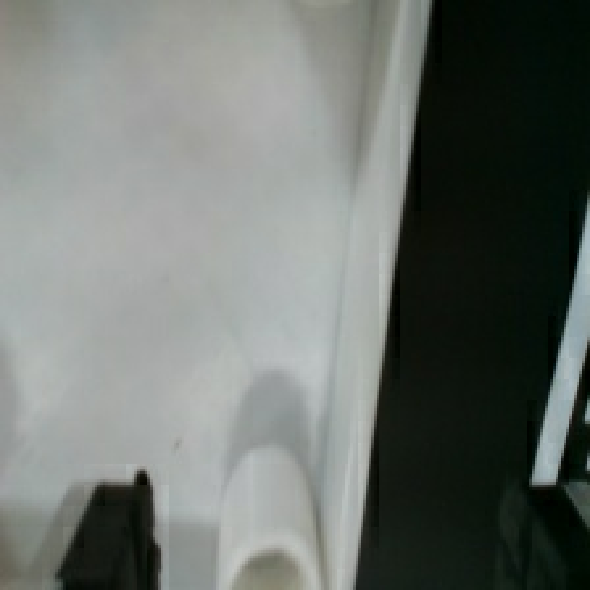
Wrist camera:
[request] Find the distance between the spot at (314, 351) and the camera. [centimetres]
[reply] 14.2 centimetres
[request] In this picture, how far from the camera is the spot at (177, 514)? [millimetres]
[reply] 148 millimetres
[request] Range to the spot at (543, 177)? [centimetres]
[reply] 14.0 centimetres
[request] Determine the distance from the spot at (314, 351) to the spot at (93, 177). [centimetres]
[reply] 7.5 centimetres
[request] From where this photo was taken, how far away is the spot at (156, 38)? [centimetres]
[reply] 11.8 centimetres
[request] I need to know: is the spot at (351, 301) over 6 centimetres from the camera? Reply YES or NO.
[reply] YES
